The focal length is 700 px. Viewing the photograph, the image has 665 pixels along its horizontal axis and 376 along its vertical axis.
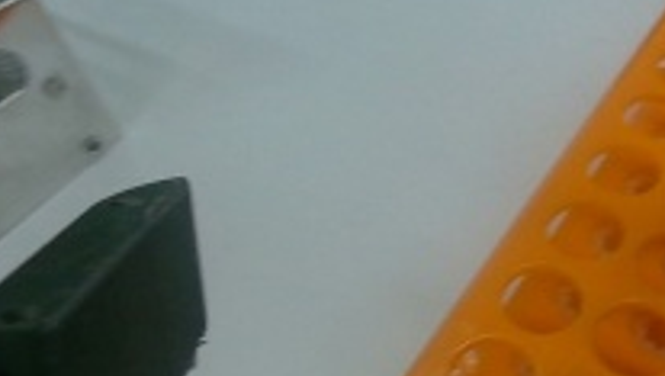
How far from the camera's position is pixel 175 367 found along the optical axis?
8.8cm

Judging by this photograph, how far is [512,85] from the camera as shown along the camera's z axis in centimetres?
28.1

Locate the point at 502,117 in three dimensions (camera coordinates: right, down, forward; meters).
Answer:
(0.067, -0.028, 0.269)

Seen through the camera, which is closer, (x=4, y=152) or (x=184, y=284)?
(x=184, y=284)

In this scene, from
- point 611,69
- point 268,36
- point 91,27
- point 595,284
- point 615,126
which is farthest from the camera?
point 91,27

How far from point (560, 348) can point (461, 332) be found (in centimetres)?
2.2

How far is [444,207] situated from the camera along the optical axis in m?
0.245

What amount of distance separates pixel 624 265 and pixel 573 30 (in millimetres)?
172

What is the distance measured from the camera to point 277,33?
0.351 metres

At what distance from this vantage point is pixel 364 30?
334 millimetres

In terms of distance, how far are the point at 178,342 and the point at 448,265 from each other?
14.9 cm

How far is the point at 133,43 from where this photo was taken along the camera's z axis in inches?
14.84

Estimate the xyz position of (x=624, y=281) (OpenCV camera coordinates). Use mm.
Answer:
(66, 21, 150)

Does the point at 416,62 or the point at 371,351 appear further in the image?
the point at 416,62

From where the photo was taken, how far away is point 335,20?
1.136 ft

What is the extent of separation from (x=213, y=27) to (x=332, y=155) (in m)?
0.128

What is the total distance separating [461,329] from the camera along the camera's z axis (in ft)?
0.503

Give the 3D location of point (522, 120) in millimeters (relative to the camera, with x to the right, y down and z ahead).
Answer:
(74, -26, 266)

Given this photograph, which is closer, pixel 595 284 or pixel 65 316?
pixel 65 316

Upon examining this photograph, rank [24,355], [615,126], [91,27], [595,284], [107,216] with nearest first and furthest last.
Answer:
[24,355], [107,216], [595,284], [615,126], [91,27]

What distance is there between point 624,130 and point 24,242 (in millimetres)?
229

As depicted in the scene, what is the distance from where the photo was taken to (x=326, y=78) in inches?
12.46

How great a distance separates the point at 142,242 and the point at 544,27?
0.852 feet
